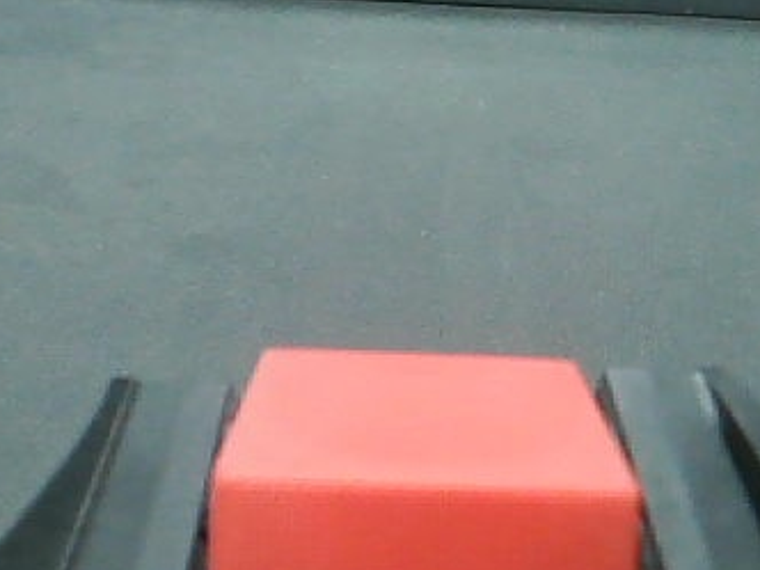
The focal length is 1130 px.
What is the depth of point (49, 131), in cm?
80.4
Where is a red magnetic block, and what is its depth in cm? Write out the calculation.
Position in the image: (426, 516)
Opposite edges: (211, 539), (639, 539)
Size in pixels = 639 - 211 = 428 px
Actual size ≈ 3.2 cm
Distance from the camera = focal length · actual size / size in pixels = 1130 · 3.2 / 428 = 8.4 cm
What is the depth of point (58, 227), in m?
0.68
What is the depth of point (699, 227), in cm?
67.0
